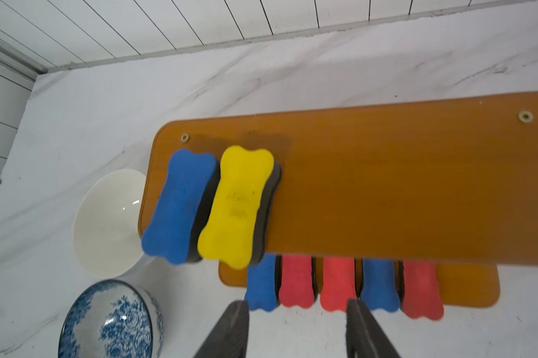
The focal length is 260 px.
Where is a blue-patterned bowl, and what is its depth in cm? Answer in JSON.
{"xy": [109, 347], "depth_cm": 30.8}
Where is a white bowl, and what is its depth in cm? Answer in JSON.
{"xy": [106, 241], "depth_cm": 33.2}
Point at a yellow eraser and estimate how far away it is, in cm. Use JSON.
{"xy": [246, 167], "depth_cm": 16.9}
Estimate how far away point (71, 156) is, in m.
0.441
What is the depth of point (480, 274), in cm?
25.2
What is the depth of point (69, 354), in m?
0.282
